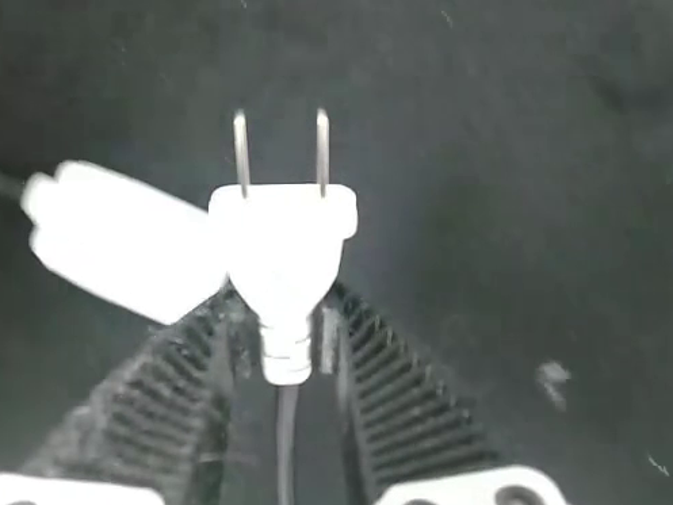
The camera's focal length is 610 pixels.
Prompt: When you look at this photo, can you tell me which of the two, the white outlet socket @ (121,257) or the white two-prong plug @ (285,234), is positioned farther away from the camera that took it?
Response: the white outlet socket

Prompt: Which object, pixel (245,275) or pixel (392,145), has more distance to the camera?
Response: pixel (392,145)

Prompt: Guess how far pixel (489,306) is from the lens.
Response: 204 millimeters

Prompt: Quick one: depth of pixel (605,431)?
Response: 215 millimeters

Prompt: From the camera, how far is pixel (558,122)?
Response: 200 millimeters

